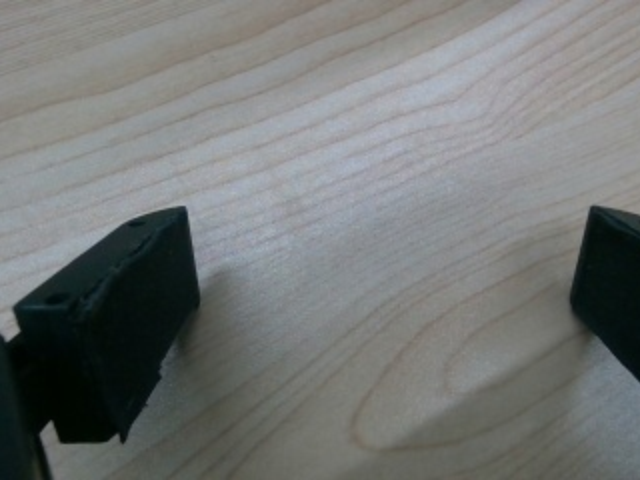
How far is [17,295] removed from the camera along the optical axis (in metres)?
0.107

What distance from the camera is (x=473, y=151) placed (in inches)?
4.49

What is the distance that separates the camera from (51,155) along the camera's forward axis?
121mm

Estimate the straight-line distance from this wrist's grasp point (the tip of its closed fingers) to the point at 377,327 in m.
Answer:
0.022

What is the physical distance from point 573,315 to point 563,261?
13 mm

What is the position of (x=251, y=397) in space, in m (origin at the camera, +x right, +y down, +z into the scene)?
(-0.015, 0.034, 0.095)

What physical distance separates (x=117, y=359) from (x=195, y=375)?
0.032 meters

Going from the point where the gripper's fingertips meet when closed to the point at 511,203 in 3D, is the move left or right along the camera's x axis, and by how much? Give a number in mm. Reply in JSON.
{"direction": "right", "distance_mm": 30}

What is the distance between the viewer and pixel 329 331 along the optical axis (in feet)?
0.325

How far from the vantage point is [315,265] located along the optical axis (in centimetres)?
10.5

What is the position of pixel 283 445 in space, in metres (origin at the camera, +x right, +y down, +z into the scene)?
(-0.008, 0.043, 0.091)

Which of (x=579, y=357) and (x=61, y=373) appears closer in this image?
(x=61, y=373)

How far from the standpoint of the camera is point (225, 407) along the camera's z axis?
0.095 meters

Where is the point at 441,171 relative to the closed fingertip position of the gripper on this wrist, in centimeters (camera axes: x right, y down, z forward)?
(1.3, -2.0, 0.2)

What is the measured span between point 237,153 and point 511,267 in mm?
76

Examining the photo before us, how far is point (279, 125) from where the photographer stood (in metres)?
0.120

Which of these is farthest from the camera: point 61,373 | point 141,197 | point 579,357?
point 141,197

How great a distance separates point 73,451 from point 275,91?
9.9 centimetres

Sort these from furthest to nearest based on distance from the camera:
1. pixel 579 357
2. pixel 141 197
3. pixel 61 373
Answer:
pixel 141 197, pixel 579 357, pixel 61 373

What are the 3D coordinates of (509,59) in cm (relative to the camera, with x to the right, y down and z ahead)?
(5.7, -5.4, 12.5)

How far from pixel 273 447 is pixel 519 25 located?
137mm

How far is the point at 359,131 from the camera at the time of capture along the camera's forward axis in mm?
118

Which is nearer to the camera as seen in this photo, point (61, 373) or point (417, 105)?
point (61, 373)

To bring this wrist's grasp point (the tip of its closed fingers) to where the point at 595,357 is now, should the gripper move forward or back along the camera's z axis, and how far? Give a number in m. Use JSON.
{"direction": "back", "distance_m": 0.019}

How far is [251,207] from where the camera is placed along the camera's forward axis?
112mm

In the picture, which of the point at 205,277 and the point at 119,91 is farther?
the point at 119,91

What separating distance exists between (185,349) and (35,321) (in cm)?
4.2
